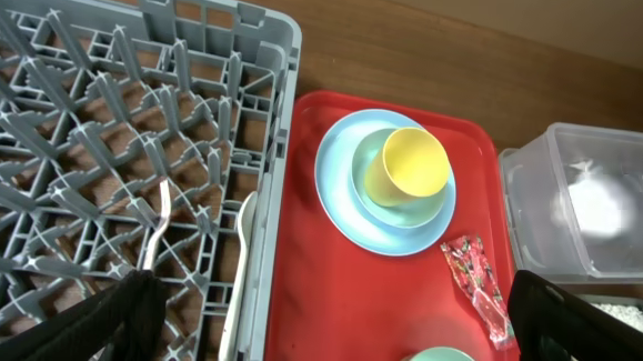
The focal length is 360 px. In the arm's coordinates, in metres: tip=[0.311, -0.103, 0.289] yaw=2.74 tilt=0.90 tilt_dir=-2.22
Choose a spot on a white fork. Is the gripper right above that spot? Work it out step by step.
White fork: pixel (151, 251)
Where the gripper would land: (257, 306)
Gap right in the image ~ -0.094 m
Gap up in the image ~ 0.047 m
Image right, in the arm's axes = (cos(yaw), sin(yaw)) = (cos(2.74), sin(2.74)) = (-0.920, 0.391)
Image up, in the arm's axes = (-sin(yaw), cos(yaw)) = (-0.391, -0.920)
Move = gap right * image right + gap up * image up = -0.094 * (-0.920, 0.391) + 0.047 * (-0.391, -0.920) = (0.068, -0.080) m
Goal = tip + move = (0.311, -0.103) + (0.068, -0.080) = (0.379, -0.183) m
Distance to move = sqrt(0.068**2 + (-0.080)**2) = 0.105 m
Lined up (within 0.02 m)? 0.105 >= 0.02, so no
